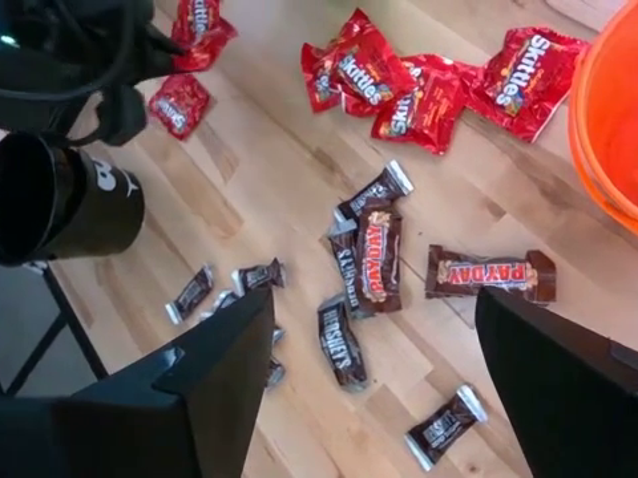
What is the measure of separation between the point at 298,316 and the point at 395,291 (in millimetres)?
110

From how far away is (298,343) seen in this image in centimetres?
41.5

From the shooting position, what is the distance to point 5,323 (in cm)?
226.2

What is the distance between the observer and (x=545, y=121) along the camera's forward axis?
314mm

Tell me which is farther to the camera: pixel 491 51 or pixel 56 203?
pixel 56 203

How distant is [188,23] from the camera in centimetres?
50.4

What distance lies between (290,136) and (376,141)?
0.313ft

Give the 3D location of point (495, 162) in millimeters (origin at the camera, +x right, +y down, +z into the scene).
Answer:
(142, -61, 336)

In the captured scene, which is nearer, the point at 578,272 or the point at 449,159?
the point at 578,272

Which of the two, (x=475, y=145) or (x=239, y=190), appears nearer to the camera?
(x=475, y=145)

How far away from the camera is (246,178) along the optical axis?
0.462m

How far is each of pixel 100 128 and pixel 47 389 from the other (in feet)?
6.969

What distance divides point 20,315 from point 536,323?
262.8 centimetres

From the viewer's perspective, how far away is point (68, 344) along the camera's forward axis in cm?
198.6

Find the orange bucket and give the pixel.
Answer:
(613,171)

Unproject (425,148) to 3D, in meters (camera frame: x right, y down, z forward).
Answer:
(0.091, -0.077, 0.358)

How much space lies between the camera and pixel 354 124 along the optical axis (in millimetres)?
402

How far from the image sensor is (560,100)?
1.019 ft
